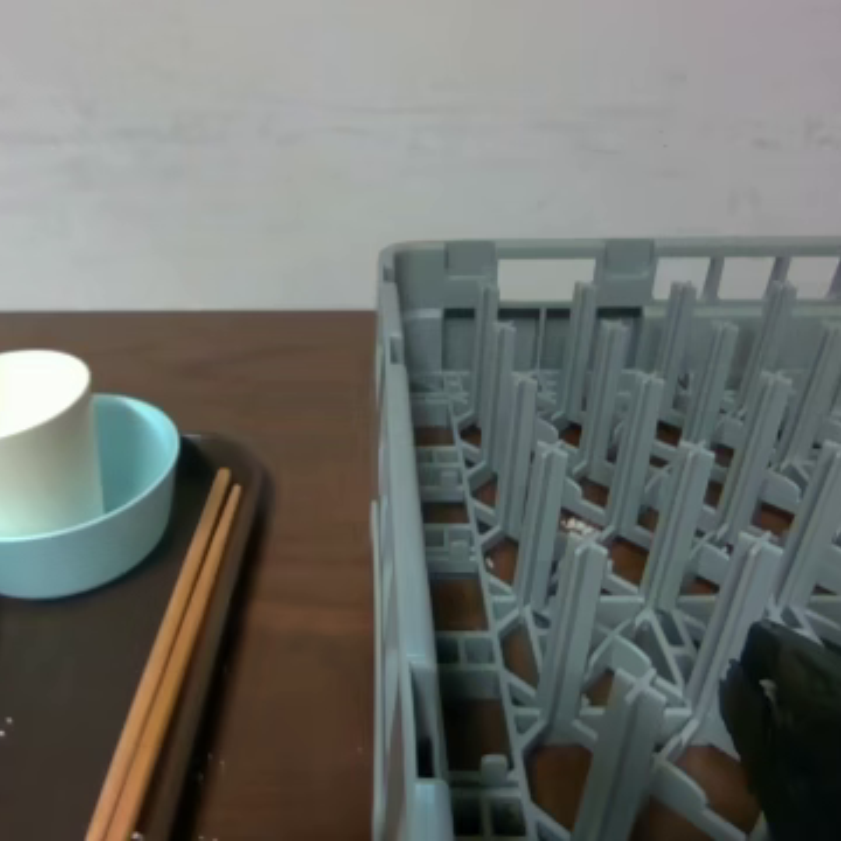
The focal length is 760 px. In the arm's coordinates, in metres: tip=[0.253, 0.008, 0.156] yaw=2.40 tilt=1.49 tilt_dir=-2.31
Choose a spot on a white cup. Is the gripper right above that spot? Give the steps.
White cup: pixel (15, 498)
Going straight down, the gripper lands: below the image
Offset right in the image ≈ -0.141 m
Offset up in the image ≈ 0.188 m
Image right, in the arm's axes = (cos(yaw), sin(yaw)) = (cos(2.40), sin(2.40)) = (-0.737, 0.675)
Image up, in the arm's axes = (-sin(yaw), cos(yaw)) = (-0.675, -0.737)
Move = offset right · image right + offset up · image up = -0.141 · (-0.737, 0.675) + 0.188 · (-0.675, -0.737) = (-0.023, -0.234) m
Goal = tip + move = (0.253, 0.008) + (-0.023, -0.234) = (0.230, -0.226) m
Length of the move = √((-0.023)² + (-0.234)²) = 0.235 m
Lined up (within 0.02 m)? 0.235 ≥ 0.02, so no
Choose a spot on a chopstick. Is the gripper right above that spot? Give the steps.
Chopstick: pixel (181, 594)
Going straight down, the gripper lands: below the image
Offset right in the image ≈ -0.080 m
Offset up in the image ≈ 0.187 m
Image right, in the arm's axes = (cos(yaw), sin(yaw)) = (cos(2.40), sin(2.40)) = (-0.737, 0.675)
Image up, in the arm's axes = (-sin(yaw), cos(yaw)) = (-0.675, -0.737)
Move = offset right · image right + offset up · image up = -0.080 · (-0.737, 0.675) + 0.187 · (-0.675, -0.737) = (-0.067, -0.192) m
Goal = tip + move = (0.253, 0.008) + (-0.067, -0.192) = (0.186, -0.184) m
Length of the move = √((-0.067)² + (-0.192)²) = 0.203 m
Lined up (within 0.02 m)? 0.203 ≥ 0.02, so no
